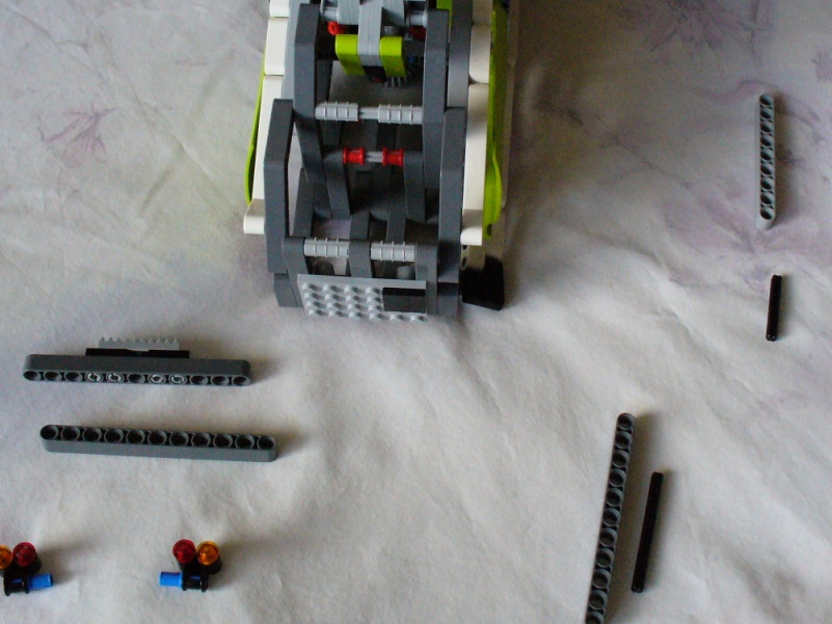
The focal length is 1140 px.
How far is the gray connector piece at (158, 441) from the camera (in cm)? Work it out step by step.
Edges: (41, 438), (278, 450)
True size ≈ 8.9 cm
Size in pixels = √((278 - 41)² + (450 - 438)²) = 237 px
Distance from the camera = focal length · true size / size in pixels = 1140 · 8.9 / 237 = 42.8 cm
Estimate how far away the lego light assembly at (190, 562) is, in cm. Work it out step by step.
Edges: (160, 572), (219, 571)
True size ≈ 2.1 cm
Size in pixels = √((219 - 160)² + (572 - 571)²) = 59 px
Distance from the camera = focal length · true size / size in pixels = 1140 · 2.1 / 59 = 40.6 cm
